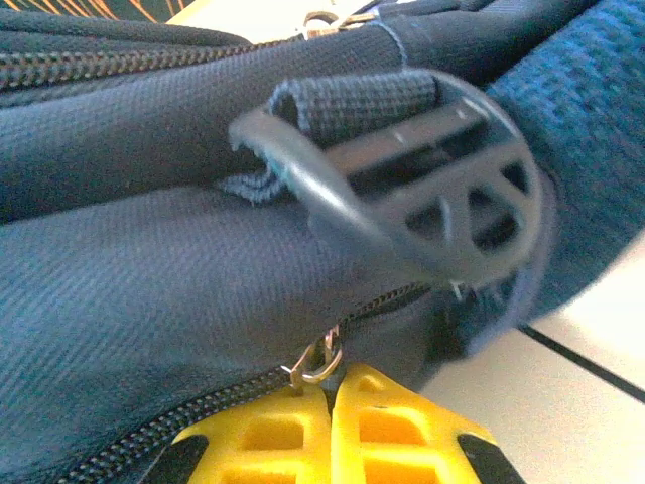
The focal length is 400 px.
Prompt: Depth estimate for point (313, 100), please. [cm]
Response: Roughly 6.5 cm.

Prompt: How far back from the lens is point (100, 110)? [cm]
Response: Roughly 6.4 cm.

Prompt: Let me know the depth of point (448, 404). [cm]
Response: Roughly 15.2 cm.

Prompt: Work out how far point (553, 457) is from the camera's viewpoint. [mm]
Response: Roughly 126 mm.

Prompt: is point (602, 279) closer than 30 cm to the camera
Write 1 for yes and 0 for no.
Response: 1

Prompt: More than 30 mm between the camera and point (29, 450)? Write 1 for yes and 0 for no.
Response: 1

